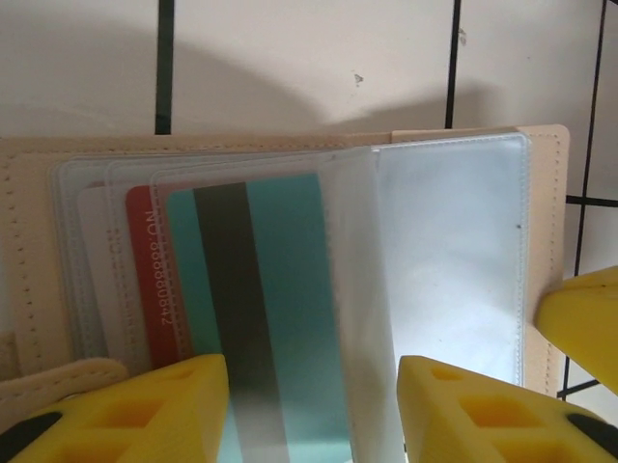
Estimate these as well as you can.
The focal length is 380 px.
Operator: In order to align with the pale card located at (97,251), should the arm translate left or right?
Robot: From what I can see, left.
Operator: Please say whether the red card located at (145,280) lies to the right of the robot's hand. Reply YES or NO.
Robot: NO.
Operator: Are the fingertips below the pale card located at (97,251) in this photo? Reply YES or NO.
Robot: YES.
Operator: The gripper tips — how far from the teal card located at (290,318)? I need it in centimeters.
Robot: It's 1.5cm.
